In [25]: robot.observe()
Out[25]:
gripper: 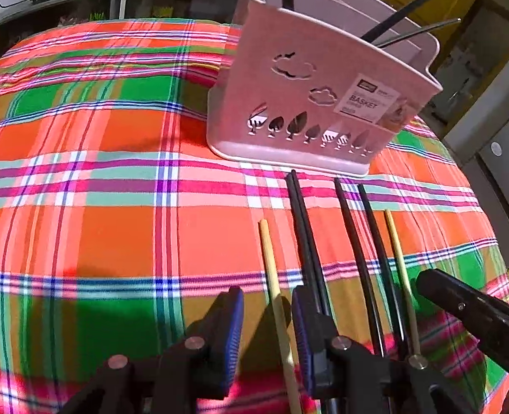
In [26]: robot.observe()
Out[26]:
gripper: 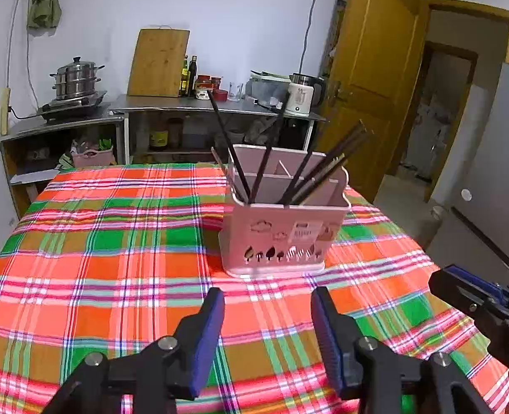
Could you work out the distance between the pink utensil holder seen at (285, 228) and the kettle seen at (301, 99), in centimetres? approx. 118.5 cm
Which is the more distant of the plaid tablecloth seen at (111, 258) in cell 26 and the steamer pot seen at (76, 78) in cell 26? the steamer pot
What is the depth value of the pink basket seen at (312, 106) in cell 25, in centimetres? approx. 15.1 cm
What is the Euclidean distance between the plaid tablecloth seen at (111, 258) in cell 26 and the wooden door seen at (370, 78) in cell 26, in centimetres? approx. 174.9 cm
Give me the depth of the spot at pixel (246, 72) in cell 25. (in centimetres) approx. 12.7 cm
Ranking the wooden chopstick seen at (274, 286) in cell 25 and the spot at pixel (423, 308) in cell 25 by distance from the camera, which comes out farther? the spot at pixel (423, 308) in cell 25
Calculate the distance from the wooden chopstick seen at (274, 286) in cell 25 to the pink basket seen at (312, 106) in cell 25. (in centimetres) approx. 11.0 cm
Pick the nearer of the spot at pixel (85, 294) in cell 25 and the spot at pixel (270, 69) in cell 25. the spot at pixel (85, 294) in cell 25
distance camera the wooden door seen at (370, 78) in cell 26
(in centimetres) approx. 143.3 cm
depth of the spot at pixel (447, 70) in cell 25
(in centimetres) approx. 231.4 cm
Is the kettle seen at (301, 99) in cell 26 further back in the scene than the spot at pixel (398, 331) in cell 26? yes
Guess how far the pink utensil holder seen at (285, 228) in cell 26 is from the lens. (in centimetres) approx. 29.2 cm
